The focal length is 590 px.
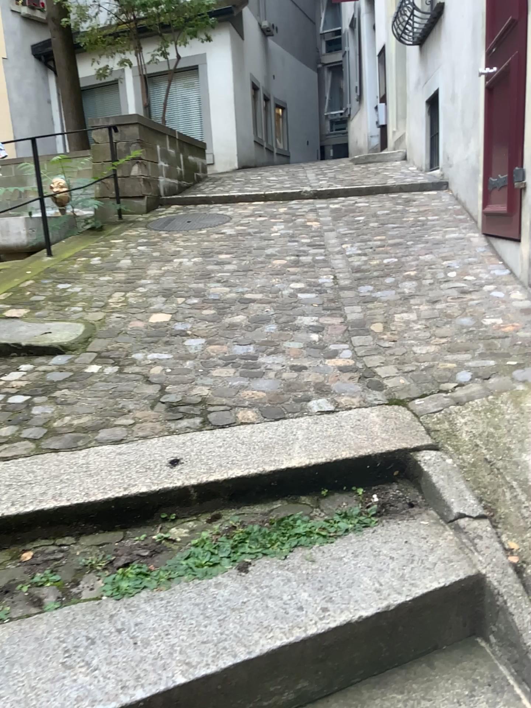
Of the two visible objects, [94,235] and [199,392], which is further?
[94,235]

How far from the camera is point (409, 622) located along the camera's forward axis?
131cm

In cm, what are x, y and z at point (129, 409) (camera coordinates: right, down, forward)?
(-47, 22, 206)

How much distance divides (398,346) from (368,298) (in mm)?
592

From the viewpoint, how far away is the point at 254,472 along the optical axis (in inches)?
66.3

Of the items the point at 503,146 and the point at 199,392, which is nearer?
the point at 199,392

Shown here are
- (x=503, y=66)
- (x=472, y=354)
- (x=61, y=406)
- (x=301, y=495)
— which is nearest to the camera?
(x=301, y=495)

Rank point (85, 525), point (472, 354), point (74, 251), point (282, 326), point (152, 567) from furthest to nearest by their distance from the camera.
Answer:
point (74, 251)
point (282, 326)
point (472, 354)
point (85, 525)
point (152, 567)

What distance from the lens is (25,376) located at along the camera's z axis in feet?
7.92

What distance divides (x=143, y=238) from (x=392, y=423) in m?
3.12

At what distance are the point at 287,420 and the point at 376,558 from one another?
2.11 feet

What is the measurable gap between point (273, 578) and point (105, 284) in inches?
98.9

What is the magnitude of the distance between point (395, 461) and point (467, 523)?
1.16ft

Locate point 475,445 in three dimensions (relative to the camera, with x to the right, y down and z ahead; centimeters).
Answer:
(64, 30, 178)

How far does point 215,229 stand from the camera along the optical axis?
460 cm

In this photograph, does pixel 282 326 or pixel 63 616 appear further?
pixel 282 326

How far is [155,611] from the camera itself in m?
1.25

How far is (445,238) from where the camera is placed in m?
3.85

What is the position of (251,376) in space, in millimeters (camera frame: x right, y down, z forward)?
(-50, 118, 2309)

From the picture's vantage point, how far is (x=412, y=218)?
4508mm

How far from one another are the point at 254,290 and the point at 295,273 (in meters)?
0.35

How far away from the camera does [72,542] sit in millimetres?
1519

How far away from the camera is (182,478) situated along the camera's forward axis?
5.43 ft
